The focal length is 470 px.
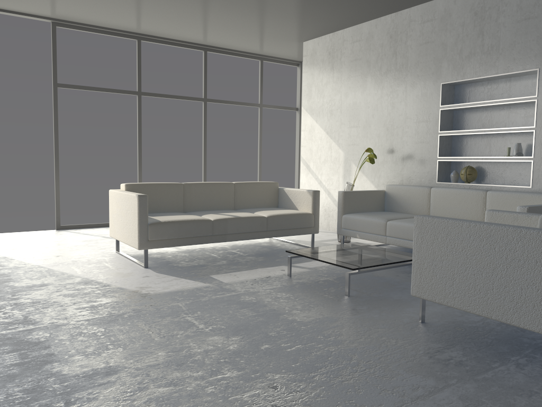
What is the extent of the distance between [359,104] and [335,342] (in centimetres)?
384

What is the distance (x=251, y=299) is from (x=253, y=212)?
1.74m

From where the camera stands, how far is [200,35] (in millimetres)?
6104

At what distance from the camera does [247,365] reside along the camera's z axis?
6.53 feet

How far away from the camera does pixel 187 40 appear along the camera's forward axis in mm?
6381

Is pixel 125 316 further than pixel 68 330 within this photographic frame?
Yes

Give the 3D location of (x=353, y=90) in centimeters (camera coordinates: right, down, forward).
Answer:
(99, -136, 563)

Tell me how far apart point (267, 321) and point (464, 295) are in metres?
1.01

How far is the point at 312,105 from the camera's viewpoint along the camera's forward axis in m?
6.26

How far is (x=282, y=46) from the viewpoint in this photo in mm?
6611

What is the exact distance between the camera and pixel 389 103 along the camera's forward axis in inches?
204

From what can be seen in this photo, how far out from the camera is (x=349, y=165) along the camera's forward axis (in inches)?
226

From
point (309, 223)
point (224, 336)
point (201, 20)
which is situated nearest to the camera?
point (224, 336)

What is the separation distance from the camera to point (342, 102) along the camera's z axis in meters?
5.79

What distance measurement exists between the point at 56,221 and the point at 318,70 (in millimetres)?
3802

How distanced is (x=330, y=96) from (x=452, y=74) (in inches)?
69.0

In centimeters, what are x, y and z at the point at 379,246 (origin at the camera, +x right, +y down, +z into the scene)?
(116, 45, 498)

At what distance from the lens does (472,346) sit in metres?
2.25

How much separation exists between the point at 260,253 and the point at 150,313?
6.27 feet

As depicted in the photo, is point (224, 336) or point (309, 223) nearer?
point (224, 336)

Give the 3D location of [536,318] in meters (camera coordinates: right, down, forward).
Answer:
(1.13, 0.49, 1.99)

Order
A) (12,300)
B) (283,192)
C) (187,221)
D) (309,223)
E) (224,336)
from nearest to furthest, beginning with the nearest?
(224,336), (12,300), (187,221), (309,223), (283,192)

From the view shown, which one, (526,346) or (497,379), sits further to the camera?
(526,346)
